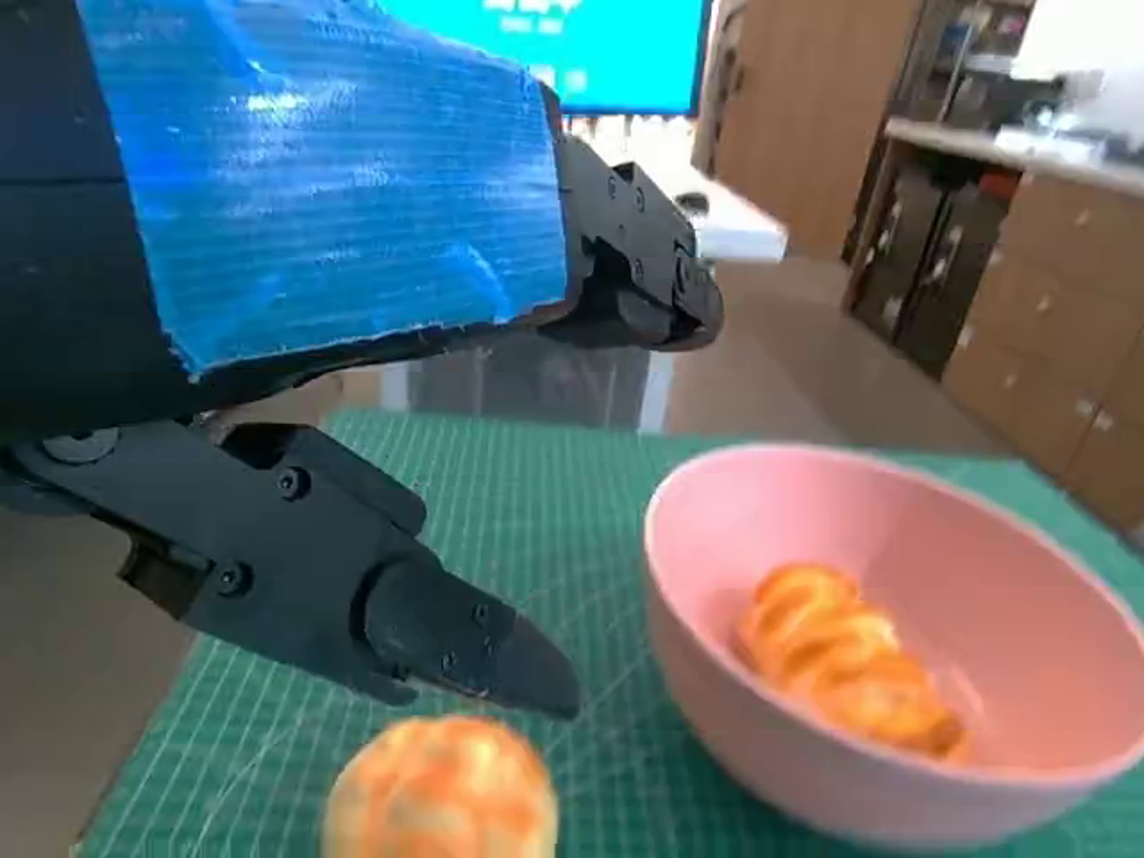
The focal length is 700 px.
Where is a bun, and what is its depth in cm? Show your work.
Pixel: (442, 790)
Endpoints: (333, 786), (553, 786)
Apparent span = 553 - 333 = 220 px
Real span ≈ 7.2 cm
Depth = focal length × real span / apparent span = 700 × 7.2 / 220 = 22.9 cm
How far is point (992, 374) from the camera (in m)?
2.234
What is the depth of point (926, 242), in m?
2.669
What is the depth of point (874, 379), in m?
2.480
